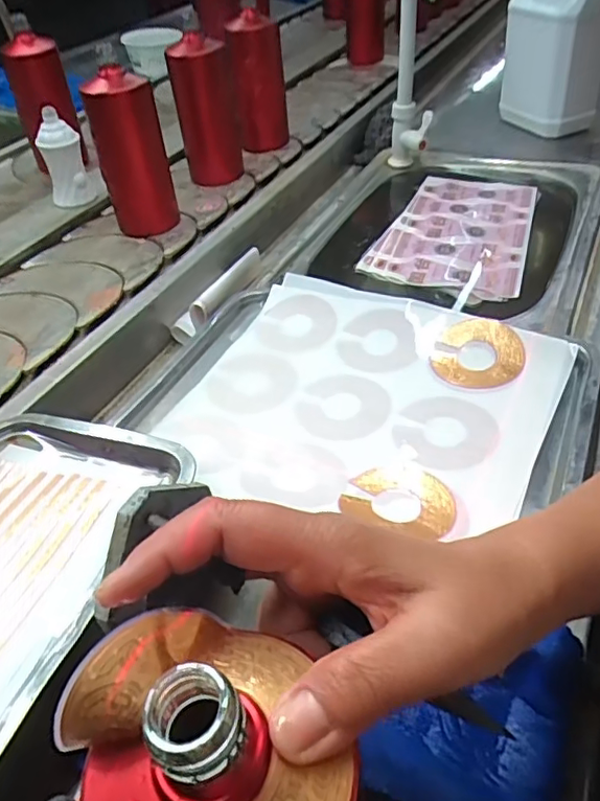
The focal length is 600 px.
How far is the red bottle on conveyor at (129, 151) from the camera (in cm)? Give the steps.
Edge pixels: (110, 64), (153, 236)
Physical size: about 22.3 cm
Size in pixels = sqrt((153 - 110)^2 + (236 - 64)^2) = 177 px
Depth = focal length * physical size / size in pixels = 600 * 22.3 / 177 = 75.6 cm
